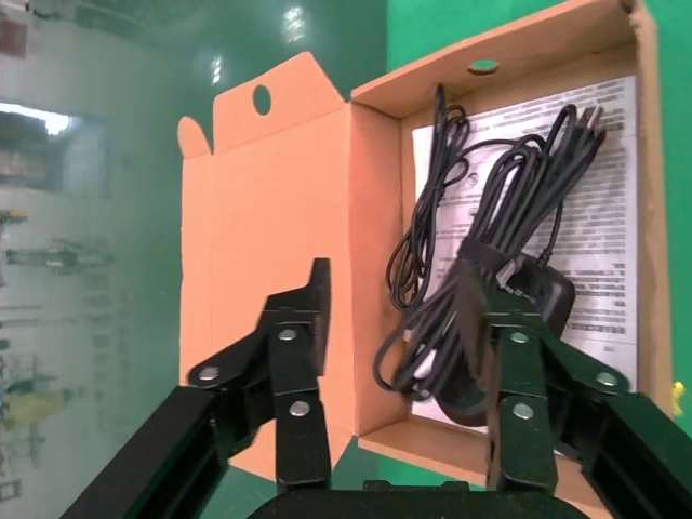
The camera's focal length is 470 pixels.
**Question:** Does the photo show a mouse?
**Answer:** No.

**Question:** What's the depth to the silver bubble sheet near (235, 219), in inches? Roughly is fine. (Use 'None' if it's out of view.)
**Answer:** None

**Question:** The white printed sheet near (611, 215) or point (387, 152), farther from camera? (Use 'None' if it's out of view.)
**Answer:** Point (387, 152).

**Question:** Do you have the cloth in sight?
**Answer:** No.

